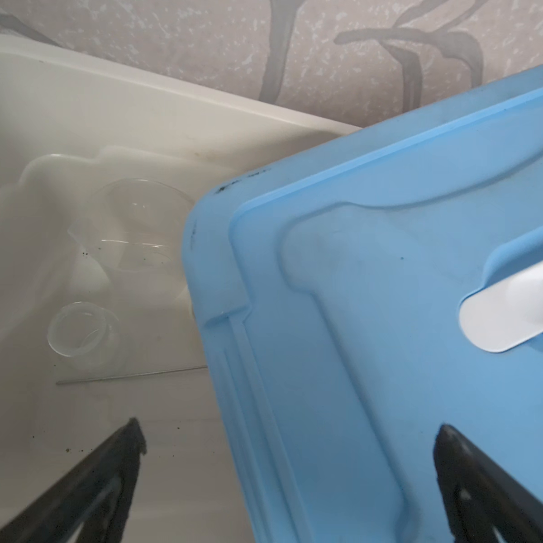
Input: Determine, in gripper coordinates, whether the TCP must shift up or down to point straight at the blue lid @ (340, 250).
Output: You'd move up.
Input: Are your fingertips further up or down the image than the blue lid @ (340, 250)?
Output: The fingertips are further down in the image.
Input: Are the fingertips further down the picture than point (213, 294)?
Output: Yes.
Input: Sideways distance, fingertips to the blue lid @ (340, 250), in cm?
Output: That's 3.0cm to the right.
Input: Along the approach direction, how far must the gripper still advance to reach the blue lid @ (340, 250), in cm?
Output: Approx. 8.2cm.
